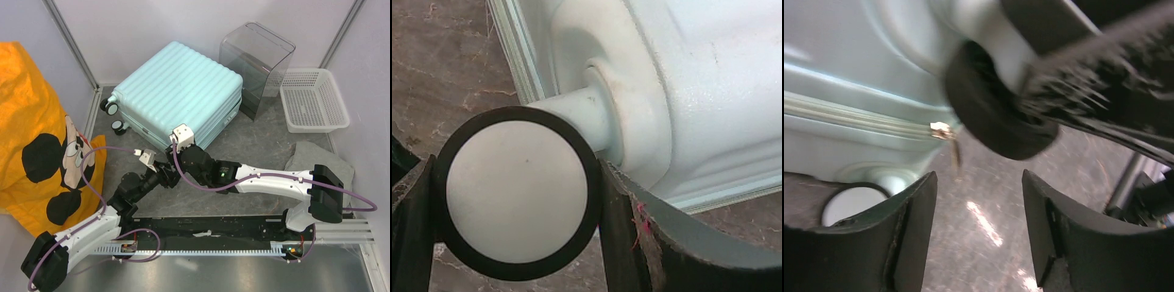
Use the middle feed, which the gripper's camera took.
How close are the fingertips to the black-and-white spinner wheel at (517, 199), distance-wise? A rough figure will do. Approx. 2 centimetres.
